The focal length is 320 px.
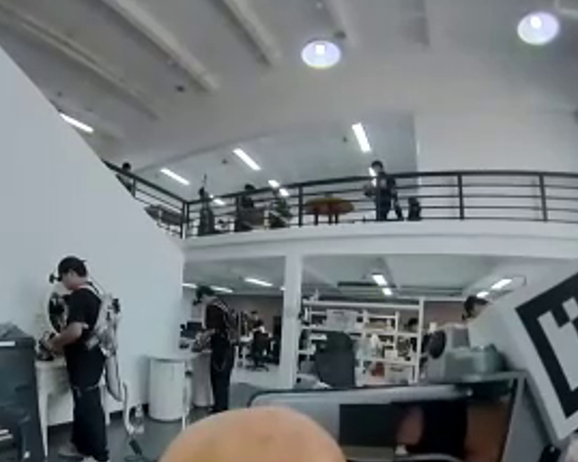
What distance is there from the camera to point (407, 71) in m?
6.125

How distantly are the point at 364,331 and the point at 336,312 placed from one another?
0.560 meters

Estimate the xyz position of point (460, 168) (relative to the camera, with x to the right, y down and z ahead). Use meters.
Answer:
(3.005, -1.192, 5.775)

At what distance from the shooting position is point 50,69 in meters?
5.655

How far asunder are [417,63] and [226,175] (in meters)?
5.444

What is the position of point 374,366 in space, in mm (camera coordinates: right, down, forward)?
(1424, 2059, 4840)

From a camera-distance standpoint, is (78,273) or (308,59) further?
(308,59)

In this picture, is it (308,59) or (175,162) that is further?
(175,162)

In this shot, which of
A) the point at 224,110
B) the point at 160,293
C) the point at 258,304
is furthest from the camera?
the point at 258,304

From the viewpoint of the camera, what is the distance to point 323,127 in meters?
6.997

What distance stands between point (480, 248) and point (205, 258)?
15.551 feet

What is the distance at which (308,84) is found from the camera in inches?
262.93

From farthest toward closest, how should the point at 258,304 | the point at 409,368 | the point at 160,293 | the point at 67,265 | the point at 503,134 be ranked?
the point at 258,304
the point at 503,134
the point at 409,368
the point at 160,293
the point at 67,265

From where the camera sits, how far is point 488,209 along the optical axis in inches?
200.25

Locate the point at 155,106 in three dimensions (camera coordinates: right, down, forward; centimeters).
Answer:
(-297.4, -306.4, 739.2)

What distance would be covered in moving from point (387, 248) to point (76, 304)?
4.402m

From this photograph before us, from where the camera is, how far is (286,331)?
17.106ft

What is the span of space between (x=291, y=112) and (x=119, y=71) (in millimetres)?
3604

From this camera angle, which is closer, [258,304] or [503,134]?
[503,134]

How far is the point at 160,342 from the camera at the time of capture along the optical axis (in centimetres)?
362.2

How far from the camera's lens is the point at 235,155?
8496 millimetres

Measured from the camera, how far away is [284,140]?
7.995m

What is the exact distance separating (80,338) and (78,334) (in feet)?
0.164
